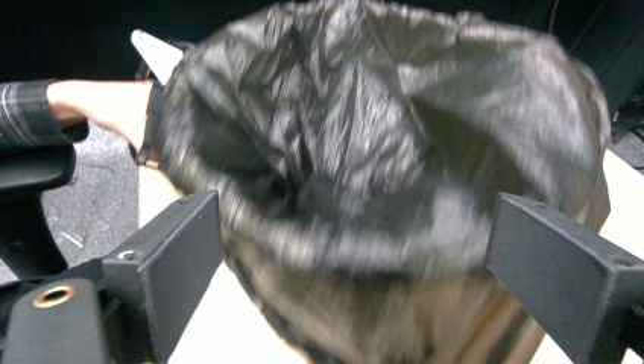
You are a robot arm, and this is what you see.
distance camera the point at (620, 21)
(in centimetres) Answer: 120.4 cm.
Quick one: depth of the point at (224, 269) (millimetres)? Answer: 315 mm.
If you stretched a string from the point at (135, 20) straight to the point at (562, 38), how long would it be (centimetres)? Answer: 161.2 cm.
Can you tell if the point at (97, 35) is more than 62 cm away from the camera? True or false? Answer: True.
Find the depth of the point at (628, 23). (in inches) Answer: 46.9 in.
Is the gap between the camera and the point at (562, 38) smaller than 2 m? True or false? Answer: True.
